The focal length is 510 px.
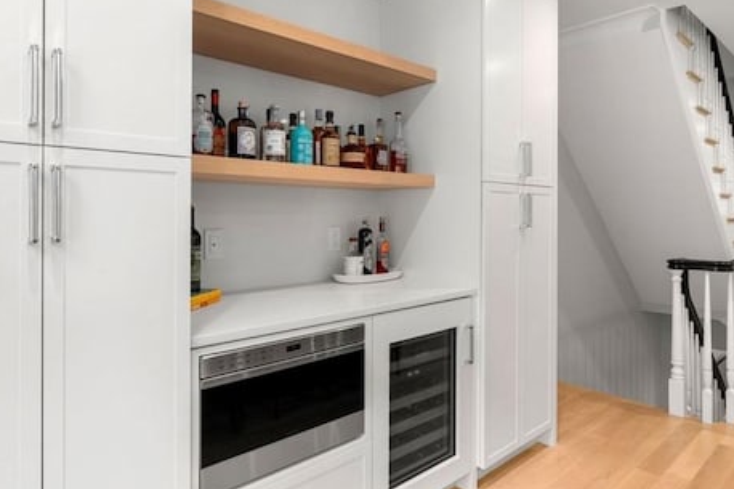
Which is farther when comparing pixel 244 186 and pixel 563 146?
pixel 563 146

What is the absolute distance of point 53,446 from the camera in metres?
1.19

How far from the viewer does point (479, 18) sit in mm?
2203

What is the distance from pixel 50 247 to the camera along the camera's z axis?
3.77 feet

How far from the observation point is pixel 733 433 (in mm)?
3000

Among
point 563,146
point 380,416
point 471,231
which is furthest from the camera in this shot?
point 563,146

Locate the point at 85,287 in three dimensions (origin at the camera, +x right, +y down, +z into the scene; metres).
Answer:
(-0.68, 0.10, 1.21)

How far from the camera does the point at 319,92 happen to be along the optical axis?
2406mm

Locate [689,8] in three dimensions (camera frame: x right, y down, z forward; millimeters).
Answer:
(1974, -1449, 3141)

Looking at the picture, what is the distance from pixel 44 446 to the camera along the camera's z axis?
3.84 ft

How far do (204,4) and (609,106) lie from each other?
3.15m

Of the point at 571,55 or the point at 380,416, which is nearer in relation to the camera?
the point at 380,416

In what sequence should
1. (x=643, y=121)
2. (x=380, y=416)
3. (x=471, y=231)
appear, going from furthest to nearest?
(x=643, y=121) > (x=471, y=231) > (x=380, y=416)

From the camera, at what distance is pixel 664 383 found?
5.95 m

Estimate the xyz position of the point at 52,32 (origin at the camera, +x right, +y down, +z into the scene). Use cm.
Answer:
(-73, -49, 112)

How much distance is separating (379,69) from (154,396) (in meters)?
1.56

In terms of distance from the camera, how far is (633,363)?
551 centimetres

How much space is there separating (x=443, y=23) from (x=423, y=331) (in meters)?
1.41

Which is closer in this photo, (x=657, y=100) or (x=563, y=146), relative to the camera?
(x=657, y=100)

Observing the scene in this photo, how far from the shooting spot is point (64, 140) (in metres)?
1.16

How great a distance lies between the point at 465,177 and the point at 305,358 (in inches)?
44.1

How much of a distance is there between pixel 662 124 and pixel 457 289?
7.77 feet

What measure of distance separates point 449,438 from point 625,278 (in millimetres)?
3680
